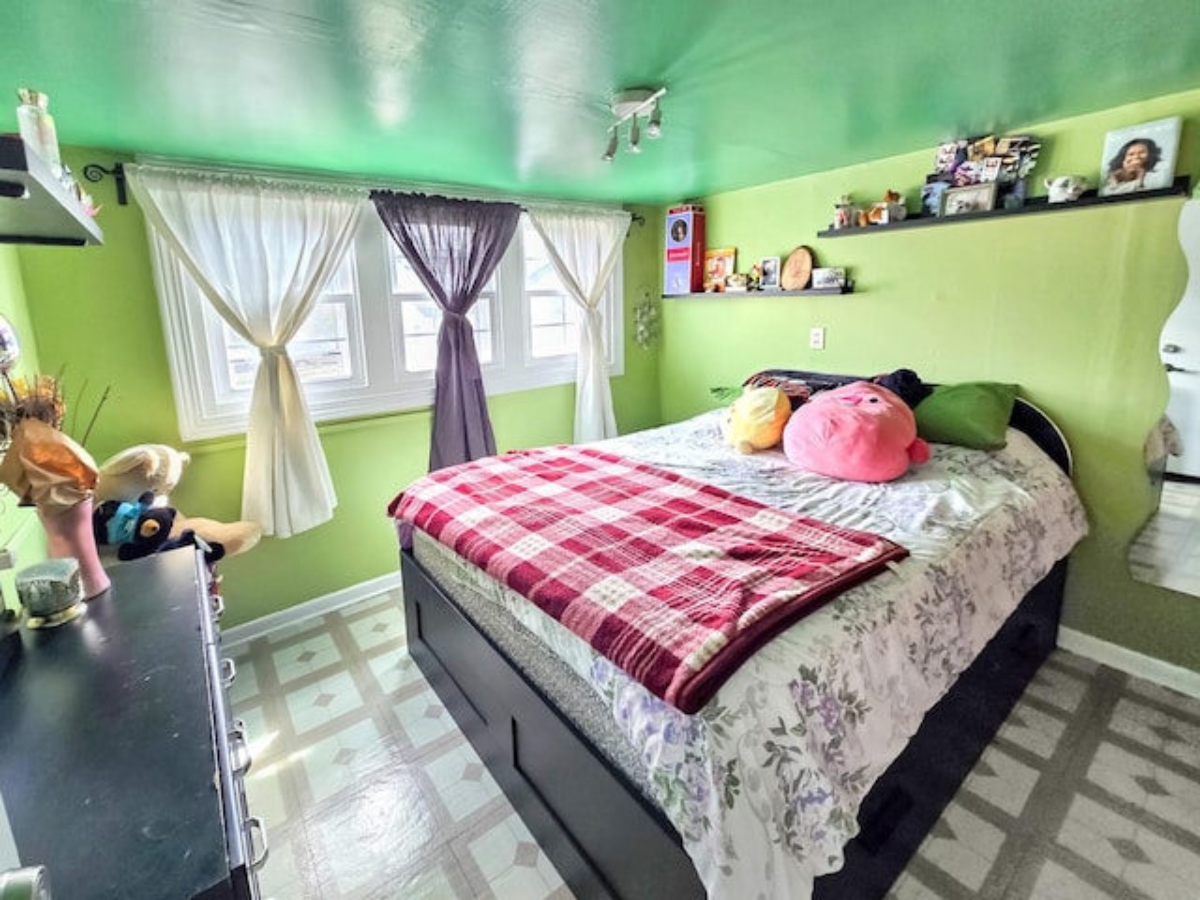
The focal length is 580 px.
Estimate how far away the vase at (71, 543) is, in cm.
131.1
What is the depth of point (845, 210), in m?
2.783
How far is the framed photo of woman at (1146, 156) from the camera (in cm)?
199.4
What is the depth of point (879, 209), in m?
2.613
